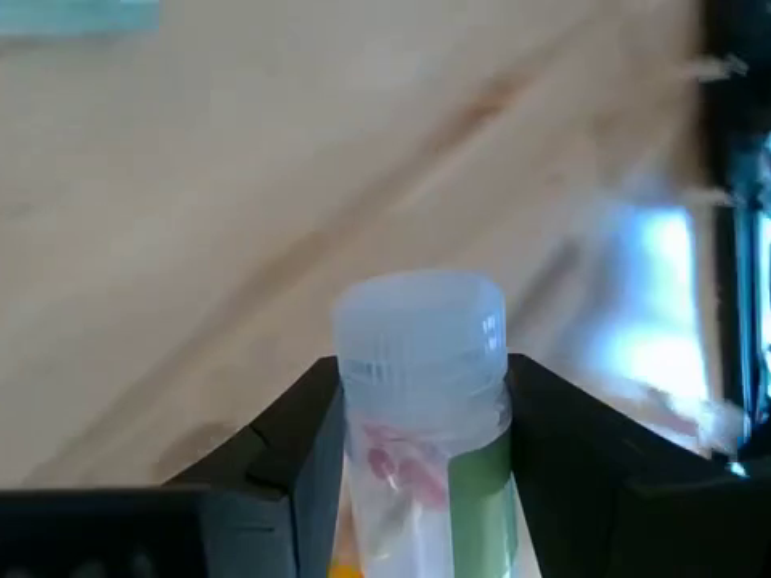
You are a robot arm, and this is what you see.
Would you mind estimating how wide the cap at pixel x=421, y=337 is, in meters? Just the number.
0.028
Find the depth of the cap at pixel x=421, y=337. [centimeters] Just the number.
8.1
